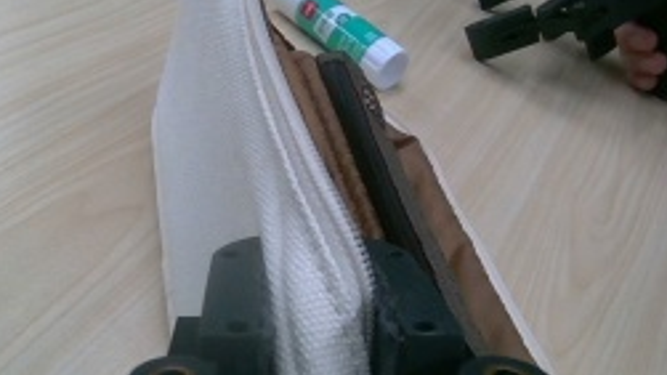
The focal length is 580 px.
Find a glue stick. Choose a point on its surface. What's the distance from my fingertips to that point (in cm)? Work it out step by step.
Where the fingertips would meet: at (301, 288), depth ≈ 11.4 cm
Glue stick: at (336, 27), depth ≈ 32.6 cm
Ahead = object depth − fingertip depth = 32.6 − 11.4 = 21.2 cm
Right of the fingertips ≈ 3.8 cm
Down from the fingertips ≈ -13.3 cm
Straight-line distance = √(ahead² + right² + down²) = √(21.2² + 3.8² + (-13.3)²) = 25.3 cm
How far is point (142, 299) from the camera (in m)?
0.211
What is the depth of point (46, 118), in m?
0.264
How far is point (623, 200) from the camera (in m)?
0.302
